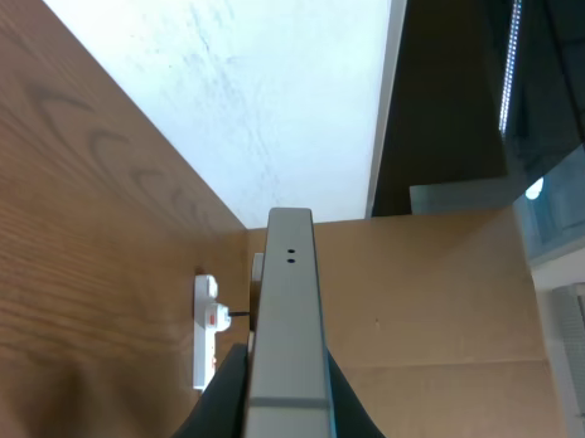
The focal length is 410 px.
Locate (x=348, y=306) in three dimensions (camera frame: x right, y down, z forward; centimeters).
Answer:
(15.3, 24.1, 113.2)

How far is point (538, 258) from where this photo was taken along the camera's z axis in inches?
94.93

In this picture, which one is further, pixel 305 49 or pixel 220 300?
pixel 220 300

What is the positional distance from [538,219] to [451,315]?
2714 mm

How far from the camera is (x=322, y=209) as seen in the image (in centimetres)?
111.9

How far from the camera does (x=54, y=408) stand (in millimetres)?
379

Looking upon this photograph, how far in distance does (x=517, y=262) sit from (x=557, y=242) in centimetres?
146.0

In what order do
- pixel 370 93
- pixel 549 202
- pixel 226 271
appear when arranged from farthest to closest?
1. pixel 549 202
2. pixel 226 271
3. pixel 370 93

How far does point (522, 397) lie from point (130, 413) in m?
0.918

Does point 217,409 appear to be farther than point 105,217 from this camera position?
No

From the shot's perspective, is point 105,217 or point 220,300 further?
point 220,300

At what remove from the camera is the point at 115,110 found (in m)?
0.534

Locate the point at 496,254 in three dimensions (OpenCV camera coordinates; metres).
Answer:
(0.541, 0.096, 1.099)

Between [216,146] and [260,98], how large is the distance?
169 millimetres

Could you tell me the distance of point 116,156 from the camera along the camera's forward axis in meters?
0.529

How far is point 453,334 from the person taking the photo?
3.484 ft

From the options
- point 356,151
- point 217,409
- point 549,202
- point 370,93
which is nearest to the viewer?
point 217,409

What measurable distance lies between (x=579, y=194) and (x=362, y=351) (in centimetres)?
274.5

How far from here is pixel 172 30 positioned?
1.514 feet

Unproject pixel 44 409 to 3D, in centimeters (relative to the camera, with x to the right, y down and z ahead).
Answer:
(-22.7, 17.5, 36.6)

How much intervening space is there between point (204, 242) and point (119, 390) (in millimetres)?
407

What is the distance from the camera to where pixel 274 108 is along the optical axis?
2.083ft

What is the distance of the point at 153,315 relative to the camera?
597 millimetres
